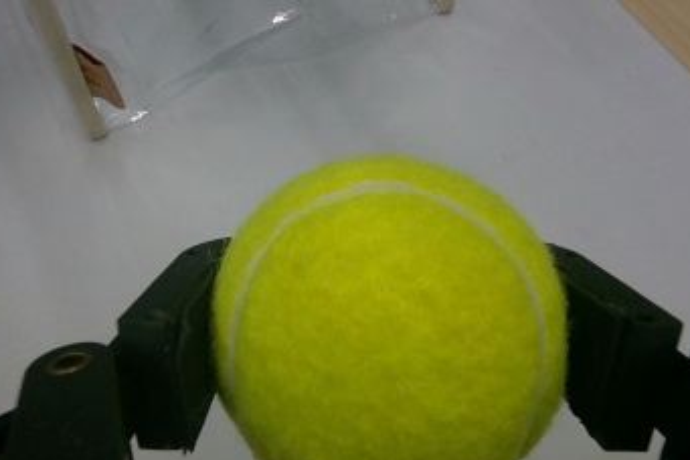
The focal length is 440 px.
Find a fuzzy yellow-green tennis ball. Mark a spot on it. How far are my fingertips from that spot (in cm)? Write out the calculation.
Where the fingertips would meet: at (374, 268), depth ≈ 11.2 cm
Fuzzy yellow-green tennis ball: at (391, 319), depth ≈ 6.1 cm
Ahead = object depth − fingertip depth = 6.1 − 11.2 = -5.1 cm
Right of the fingertips ≈ -0.2 cm
Down from the fingertips ≈ 0.4 cm
Straight-line distance = √(ahead² + right² + down²) = √((-5.1)² + (-0.2)² + 0.4²) = 5.1 cm
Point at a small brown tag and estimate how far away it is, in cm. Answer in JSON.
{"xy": [94, 69], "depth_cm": 20.0}
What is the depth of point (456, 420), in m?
0.060
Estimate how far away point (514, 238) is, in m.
0.070
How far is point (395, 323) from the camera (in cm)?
6.1
